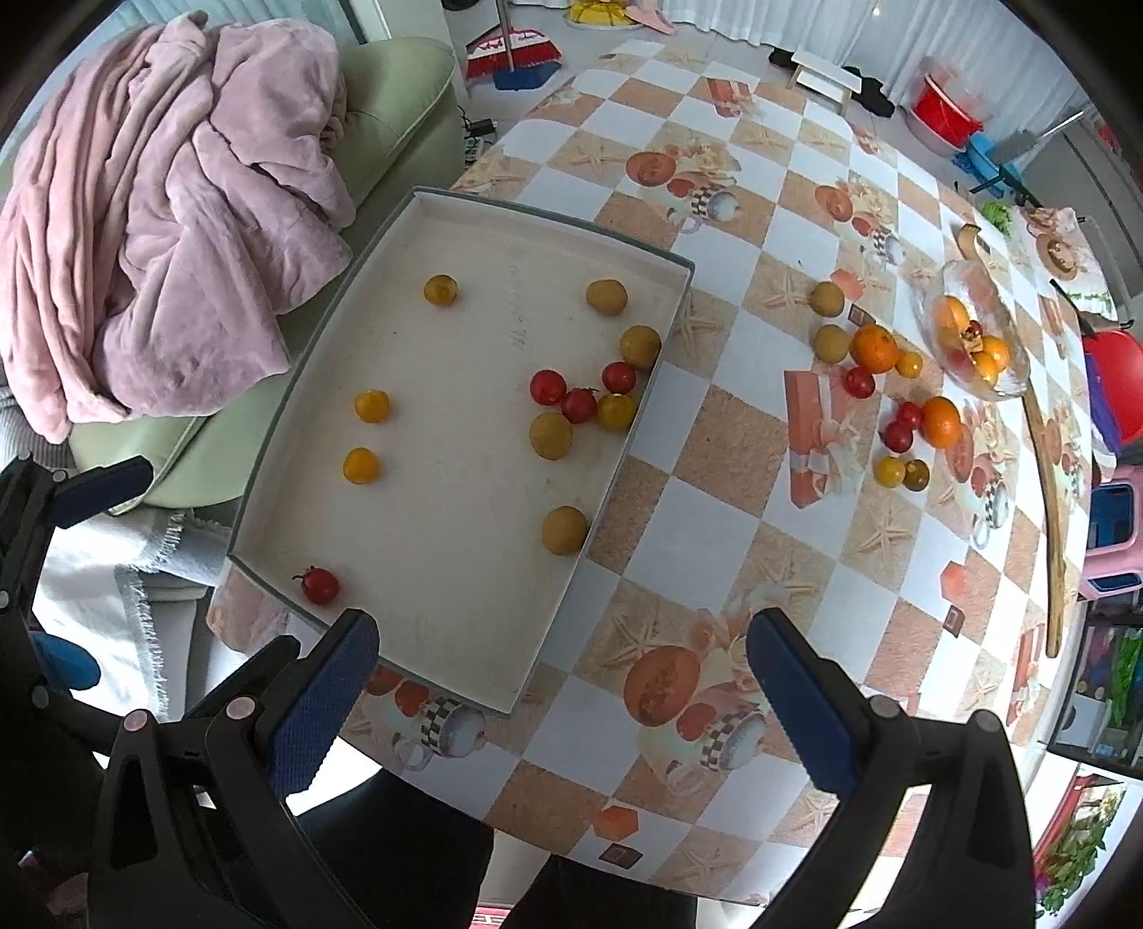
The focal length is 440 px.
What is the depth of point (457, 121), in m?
0.619
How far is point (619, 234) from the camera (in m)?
0.244
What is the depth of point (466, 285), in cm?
27.3
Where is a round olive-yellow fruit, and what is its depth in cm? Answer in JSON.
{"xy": [605, 295], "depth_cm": 24.9}
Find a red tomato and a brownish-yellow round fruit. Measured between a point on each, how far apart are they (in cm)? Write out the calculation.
Red tomato: pixel (549, 385), depth ≈ 24.7 cm
Brownish-yellow round fruit: pixel (565, 527), depth ≈ 23.2 cm
Offset across the image ≈ 8.0 cm
Depth offset = 24.7 − 23.2 = 1.5 cm
Distance = √(offset across the image² + depth offset²) = √(8.0² + 1.5²) = 8.1 cm
